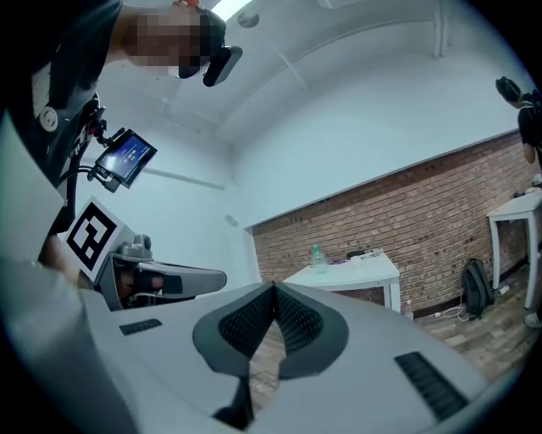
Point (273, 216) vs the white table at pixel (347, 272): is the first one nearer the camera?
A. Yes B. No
B. No
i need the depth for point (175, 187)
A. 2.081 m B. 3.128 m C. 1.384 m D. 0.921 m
C. 1.384 m
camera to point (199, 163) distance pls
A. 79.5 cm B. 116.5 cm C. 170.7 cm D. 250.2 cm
C. 170.7 cm
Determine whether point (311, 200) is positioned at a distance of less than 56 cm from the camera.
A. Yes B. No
B. No
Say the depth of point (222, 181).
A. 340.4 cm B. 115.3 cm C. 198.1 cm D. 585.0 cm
C. 198.1 cm
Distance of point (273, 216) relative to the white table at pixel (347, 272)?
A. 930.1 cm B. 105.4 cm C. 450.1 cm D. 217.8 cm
B. 105.4 cm
